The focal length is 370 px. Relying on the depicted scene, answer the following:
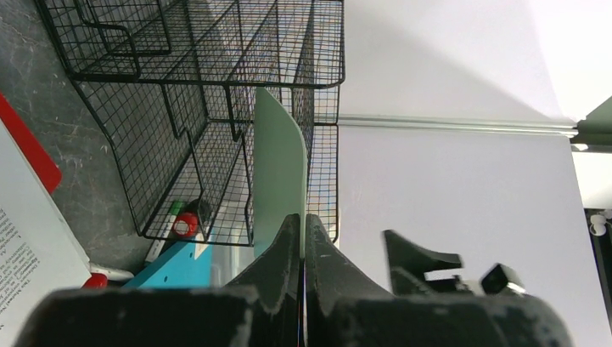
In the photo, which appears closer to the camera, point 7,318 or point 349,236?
point 7,318

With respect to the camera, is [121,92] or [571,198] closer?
[121,92]

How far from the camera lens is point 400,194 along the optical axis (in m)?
1.016

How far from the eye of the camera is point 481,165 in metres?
1.028

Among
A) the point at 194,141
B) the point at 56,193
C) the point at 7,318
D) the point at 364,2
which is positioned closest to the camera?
the point at 7,318

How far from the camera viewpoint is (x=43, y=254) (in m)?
0.267

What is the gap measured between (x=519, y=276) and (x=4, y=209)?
1.035 metres

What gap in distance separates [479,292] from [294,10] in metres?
0.576

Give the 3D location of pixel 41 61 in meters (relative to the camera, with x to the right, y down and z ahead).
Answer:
(-0.220, -0.093, 0.304)

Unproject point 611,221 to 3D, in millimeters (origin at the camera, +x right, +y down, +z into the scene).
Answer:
(1817, 285, 2146)

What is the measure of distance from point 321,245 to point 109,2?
408mm

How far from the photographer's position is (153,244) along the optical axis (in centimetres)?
50.7

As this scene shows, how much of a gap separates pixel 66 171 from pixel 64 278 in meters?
0.102

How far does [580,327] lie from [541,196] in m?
0.333

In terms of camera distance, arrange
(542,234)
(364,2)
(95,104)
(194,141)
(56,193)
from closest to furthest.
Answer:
(56,193), (95,104), (194,141), (364,2), (542,234)

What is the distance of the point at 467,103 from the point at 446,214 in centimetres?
30.4

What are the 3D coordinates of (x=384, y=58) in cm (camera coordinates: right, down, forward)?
(18.1, -26.4, 84.1)

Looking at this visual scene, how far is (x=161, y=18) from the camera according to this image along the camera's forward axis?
1.559 ft

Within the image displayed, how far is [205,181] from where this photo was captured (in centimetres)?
70.7

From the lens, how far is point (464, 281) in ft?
1.599

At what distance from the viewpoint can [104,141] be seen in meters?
0.394

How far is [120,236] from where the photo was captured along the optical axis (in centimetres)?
43.1

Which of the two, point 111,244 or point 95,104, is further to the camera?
point 111,244
